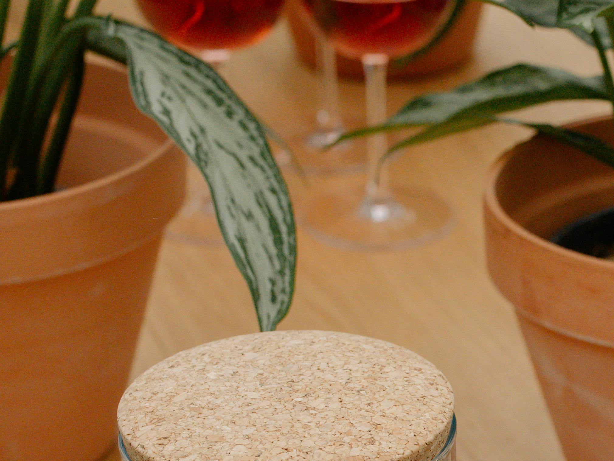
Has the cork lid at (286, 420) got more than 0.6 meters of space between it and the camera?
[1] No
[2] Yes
2
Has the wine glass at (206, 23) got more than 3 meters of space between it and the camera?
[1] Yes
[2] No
2
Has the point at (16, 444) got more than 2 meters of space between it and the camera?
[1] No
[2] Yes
1
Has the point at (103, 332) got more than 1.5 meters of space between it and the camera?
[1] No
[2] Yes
1
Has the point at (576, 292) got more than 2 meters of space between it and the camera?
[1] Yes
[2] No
2
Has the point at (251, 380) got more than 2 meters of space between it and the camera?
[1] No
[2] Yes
1
